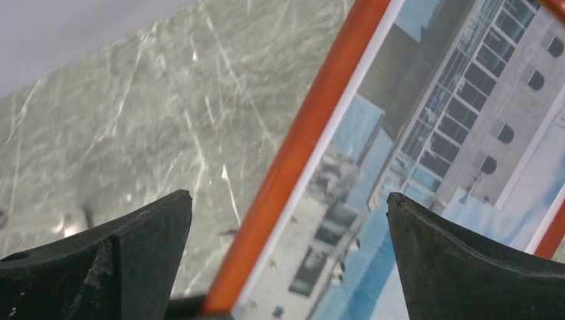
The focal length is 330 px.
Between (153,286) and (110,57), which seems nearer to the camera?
(153,286)

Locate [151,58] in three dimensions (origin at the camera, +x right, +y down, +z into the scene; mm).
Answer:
(-218, -168, 562)

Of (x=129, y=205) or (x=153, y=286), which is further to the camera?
(x=129, y=205)

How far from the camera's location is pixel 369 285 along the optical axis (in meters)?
0.315

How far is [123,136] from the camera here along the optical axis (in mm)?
569

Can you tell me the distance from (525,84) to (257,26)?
14.25 inches

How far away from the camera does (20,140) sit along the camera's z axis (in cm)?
64.4

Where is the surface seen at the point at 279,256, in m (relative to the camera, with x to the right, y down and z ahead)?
(-0.002, 0.080, 0.277)

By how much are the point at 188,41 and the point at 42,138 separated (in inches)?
13.20

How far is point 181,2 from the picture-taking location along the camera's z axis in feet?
1.776

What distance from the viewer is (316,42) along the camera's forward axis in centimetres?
47.4

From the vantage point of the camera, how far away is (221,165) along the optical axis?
508 mm

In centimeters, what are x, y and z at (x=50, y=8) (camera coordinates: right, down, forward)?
(-33.7, -22.0, 49.6)

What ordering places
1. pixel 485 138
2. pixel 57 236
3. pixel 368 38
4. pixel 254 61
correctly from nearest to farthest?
pixel 368 38 → pixel 485 138 → pixel 254 61 → pixel 57 236

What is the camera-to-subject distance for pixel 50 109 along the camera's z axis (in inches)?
24.63

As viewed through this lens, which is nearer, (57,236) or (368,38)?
(368,38)

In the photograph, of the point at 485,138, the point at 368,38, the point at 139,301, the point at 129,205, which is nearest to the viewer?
the point at 139,301

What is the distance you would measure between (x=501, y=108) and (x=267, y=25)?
339mm

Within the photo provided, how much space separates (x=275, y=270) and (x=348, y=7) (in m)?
0.372

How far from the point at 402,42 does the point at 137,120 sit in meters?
0.450

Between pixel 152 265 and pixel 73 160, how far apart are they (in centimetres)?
58.4

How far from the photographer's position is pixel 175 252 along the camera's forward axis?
0.445 feet

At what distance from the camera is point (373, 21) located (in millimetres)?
256
